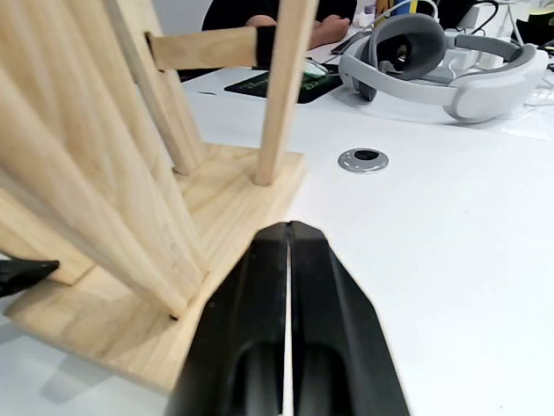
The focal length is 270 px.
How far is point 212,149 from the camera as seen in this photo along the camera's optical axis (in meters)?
0.34

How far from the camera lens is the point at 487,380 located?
13.8 cm

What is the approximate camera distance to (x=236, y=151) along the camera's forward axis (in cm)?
32.9

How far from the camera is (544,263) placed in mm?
189

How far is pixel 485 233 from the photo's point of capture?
0.22 metres

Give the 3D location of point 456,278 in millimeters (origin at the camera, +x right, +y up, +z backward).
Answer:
(130, -51, -188)

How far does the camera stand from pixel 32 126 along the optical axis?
76 millimetres

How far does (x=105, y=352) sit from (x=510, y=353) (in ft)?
0.77

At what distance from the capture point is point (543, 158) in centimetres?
29.1

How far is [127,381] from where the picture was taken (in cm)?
15.8

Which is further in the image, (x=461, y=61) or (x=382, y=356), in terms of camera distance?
(x=461, y=61)

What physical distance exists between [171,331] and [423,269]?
0.18m

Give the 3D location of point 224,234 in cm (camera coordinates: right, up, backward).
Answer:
(-4.3, -2.2, -21.9)

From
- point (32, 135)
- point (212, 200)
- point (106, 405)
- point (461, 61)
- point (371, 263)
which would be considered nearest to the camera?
point (32, 135)

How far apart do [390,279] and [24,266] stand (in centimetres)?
24.1

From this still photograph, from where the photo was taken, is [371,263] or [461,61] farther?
[461,61]

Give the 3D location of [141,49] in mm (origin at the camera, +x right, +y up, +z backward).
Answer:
(-105, 122, -215)

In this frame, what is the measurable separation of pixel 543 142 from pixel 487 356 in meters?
0.32

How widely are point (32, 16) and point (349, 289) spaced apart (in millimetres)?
109

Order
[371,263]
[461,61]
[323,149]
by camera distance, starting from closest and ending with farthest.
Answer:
[371,263] → [323,149] → [461,61]

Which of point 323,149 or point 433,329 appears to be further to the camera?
point 323,149

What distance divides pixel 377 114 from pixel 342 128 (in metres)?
0.09

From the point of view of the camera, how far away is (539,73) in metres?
0.33
